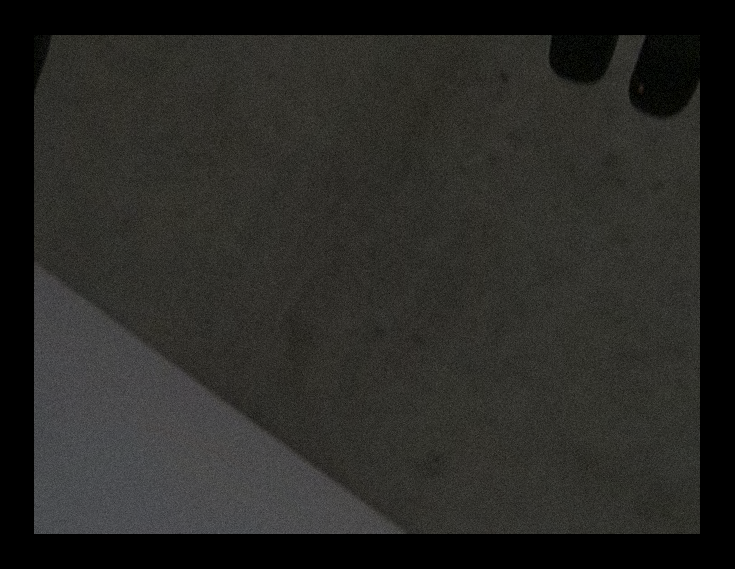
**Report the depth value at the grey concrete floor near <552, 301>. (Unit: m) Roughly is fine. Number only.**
0.66

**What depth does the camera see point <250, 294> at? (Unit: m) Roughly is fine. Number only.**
0.75

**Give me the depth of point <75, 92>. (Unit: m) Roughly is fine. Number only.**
0.80

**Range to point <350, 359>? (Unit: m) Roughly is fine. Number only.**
0.72

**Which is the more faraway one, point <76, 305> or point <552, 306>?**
point <76, 305>

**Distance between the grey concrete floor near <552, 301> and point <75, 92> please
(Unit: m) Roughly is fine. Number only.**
0.57

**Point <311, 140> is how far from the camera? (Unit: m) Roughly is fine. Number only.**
0.73

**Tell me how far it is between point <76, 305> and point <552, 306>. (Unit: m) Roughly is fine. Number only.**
0.50

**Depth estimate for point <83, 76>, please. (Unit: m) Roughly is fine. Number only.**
0.80

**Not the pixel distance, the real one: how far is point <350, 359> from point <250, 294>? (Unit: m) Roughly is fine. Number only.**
0.13

